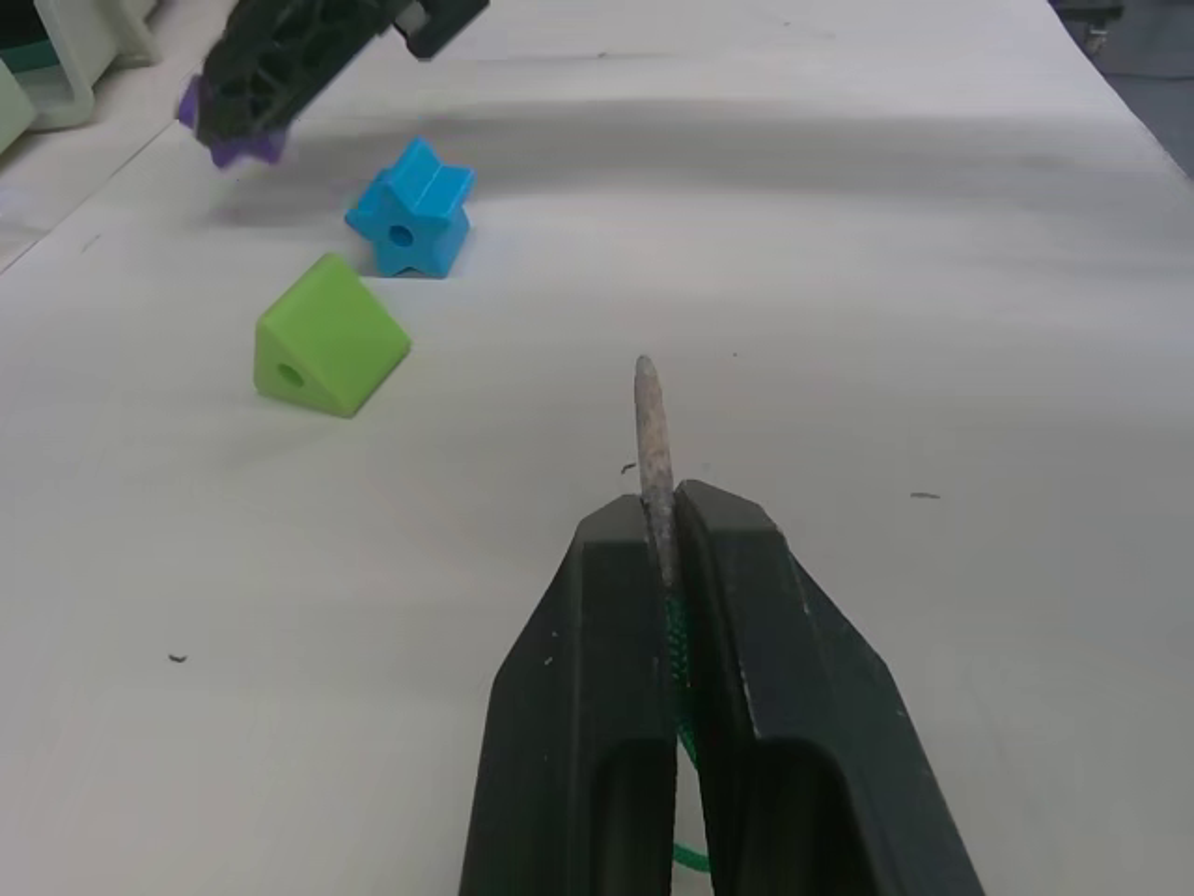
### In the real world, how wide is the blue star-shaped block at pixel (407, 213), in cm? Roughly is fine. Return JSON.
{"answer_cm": 3}

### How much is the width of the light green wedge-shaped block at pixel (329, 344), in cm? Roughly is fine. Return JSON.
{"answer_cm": 4}

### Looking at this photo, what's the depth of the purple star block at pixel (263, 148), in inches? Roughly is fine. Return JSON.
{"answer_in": 9}

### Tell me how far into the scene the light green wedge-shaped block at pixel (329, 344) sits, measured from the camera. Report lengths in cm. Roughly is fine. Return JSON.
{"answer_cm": 18}

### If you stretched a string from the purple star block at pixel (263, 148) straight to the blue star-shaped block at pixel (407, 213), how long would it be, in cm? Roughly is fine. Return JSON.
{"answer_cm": 7}

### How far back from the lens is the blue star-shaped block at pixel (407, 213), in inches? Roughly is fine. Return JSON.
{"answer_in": 8}

